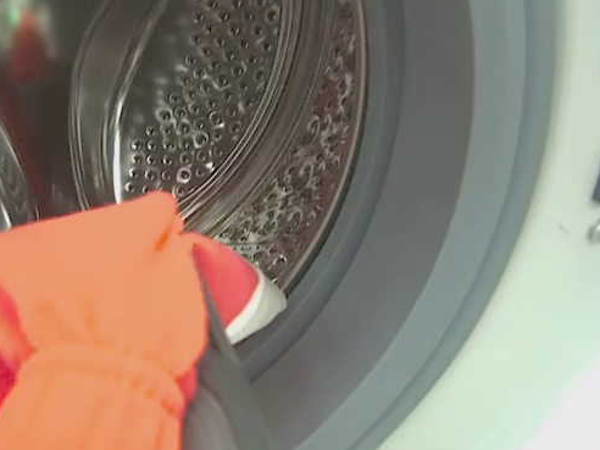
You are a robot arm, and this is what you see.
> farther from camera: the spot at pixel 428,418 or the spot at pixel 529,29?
the spot at pixel 428,418
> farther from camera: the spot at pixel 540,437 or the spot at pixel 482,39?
the spot at pixel 540,437
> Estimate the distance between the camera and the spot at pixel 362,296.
about 205 mm
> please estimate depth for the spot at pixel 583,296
about 207 mm
